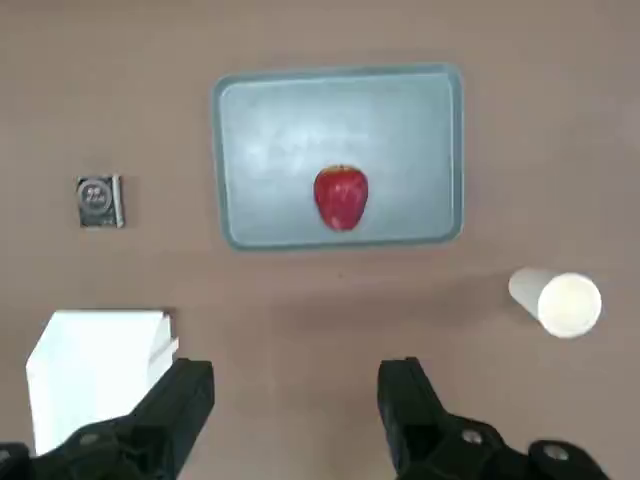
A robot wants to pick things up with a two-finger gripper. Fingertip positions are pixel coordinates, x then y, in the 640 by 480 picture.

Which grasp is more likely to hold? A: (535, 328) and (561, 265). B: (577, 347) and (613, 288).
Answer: A

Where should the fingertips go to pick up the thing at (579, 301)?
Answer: [[538, 329], [572, 269]]

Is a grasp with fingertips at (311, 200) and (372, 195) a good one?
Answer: Yes

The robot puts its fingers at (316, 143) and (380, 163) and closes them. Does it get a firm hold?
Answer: No

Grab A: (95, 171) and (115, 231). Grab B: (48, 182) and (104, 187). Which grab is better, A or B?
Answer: A

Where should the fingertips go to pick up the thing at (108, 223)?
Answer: [[101, 172], [107, 230]]

